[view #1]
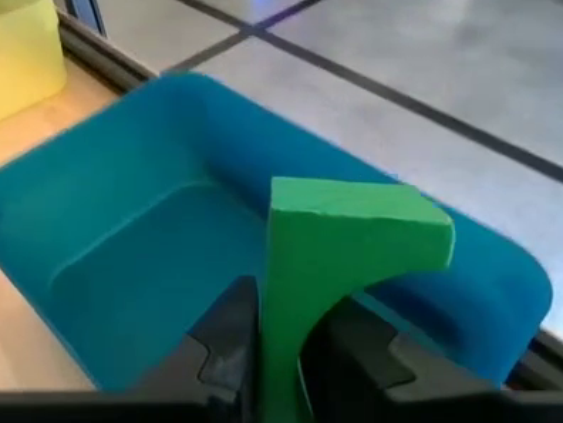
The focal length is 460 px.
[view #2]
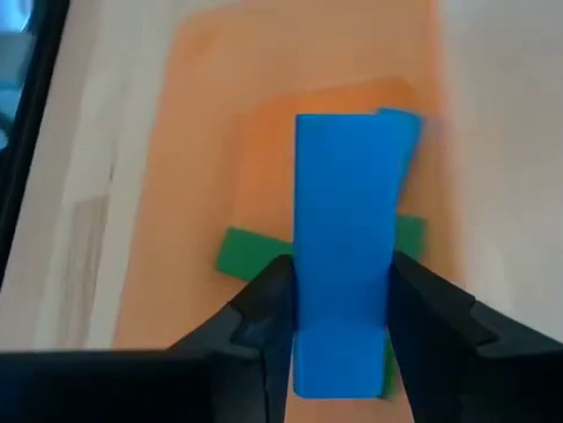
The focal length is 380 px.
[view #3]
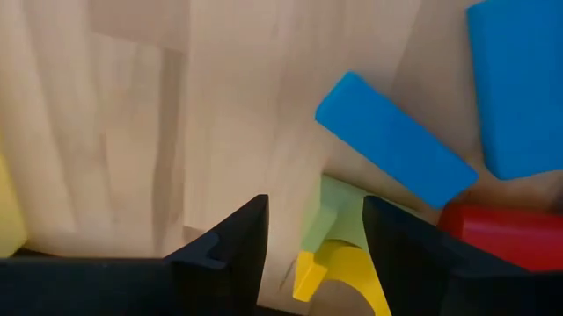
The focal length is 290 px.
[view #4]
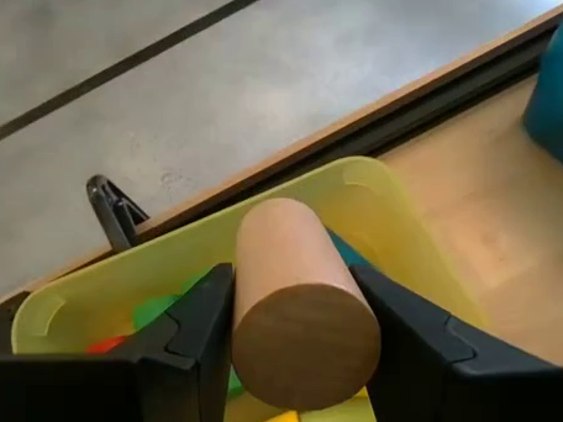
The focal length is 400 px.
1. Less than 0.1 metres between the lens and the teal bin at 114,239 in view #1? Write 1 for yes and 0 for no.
0
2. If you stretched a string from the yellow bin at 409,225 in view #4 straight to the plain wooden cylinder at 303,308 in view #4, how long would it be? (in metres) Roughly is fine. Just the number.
0.11
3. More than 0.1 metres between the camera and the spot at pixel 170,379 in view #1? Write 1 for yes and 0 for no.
0
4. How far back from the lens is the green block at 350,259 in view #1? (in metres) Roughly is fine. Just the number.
0.08
